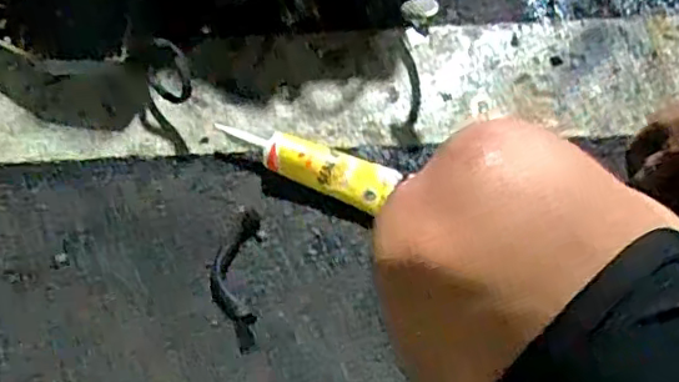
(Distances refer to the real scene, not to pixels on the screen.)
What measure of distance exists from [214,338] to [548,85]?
0.449 meters

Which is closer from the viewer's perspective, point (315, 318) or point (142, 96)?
point (315, 318)

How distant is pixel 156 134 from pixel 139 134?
20 mm

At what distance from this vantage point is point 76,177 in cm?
75.5

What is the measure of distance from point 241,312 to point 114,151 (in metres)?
0.236

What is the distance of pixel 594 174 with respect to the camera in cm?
31.5

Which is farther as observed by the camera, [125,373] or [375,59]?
[375,59]

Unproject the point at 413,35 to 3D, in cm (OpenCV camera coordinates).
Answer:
(8.5, -17.8, 79.7)

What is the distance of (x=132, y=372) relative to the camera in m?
0.684

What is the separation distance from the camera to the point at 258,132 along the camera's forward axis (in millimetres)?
761

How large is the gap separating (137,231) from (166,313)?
9.5 cm

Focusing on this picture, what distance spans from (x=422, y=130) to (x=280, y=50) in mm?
186

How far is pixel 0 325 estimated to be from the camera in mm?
701

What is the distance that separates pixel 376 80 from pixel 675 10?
1.185 ft

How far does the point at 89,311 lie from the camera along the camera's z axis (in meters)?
0.702

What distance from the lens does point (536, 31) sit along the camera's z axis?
0.805 meters

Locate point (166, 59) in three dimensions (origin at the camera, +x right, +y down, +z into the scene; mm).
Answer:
(-188, -143, 759)

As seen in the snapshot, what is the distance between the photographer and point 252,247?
713mm

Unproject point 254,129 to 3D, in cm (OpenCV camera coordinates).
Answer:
(-9.4, -6.8, 76.5)

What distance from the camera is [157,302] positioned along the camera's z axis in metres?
0.703

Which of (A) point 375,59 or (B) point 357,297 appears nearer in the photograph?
(B) point 357,297
